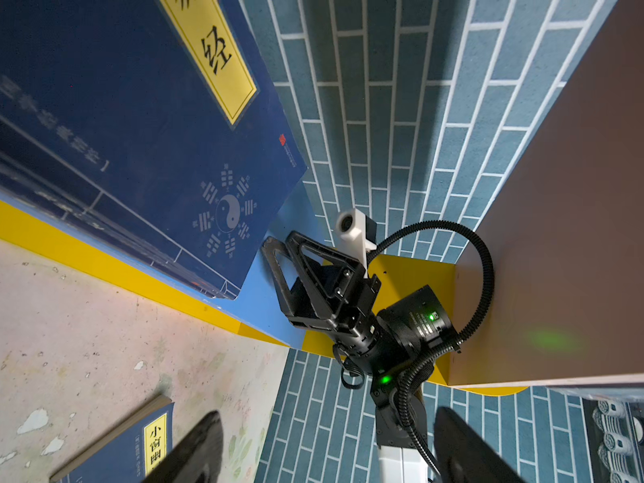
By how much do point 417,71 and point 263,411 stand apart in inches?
30.26

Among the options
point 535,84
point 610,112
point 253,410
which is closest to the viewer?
point 610,112

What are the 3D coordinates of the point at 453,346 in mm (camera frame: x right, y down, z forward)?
(128, 96, 254)

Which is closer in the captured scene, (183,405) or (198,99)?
(198,99)

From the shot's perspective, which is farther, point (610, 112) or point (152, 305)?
point (152, 305)

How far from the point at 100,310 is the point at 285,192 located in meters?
0.229

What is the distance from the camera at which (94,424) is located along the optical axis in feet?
0.937

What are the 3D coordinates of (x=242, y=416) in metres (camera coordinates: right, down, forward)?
(-0.179, 0.372, 0.593)

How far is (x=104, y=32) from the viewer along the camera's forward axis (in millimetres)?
113

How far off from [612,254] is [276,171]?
218mm

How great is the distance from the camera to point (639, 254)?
0.120 metres

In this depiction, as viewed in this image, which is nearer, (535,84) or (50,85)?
(50,85)

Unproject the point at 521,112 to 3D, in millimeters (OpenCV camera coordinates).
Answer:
(287, -172, 397)

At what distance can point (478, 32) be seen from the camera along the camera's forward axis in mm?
341

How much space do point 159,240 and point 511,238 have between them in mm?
293

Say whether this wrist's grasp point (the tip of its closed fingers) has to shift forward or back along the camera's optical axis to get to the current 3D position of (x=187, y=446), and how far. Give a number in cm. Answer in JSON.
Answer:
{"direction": "back", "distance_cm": 1.8}

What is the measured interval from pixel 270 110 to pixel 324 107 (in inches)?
11.65

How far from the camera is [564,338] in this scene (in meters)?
0.158

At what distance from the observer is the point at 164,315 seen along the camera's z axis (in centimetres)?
36.6

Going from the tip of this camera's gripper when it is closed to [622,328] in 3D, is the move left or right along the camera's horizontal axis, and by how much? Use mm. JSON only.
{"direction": "right", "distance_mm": 139}

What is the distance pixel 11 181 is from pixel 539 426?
1.015m

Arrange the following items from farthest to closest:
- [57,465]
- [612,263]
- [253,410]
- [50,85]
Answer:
[253,410]
[57,465]
[612,263]
[50,85]

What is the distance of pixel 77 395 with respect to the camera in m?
0.268

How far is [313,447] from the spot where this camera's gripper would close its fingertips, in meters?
0.826

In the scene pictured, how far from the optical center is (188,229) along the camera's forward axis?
16.2 centimetres

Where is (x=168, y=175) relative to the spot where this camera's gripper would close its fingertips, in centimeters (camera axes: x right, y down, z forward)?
(-8.0, -9.0, 5.5)

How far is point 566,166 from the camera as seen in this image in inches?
7.57
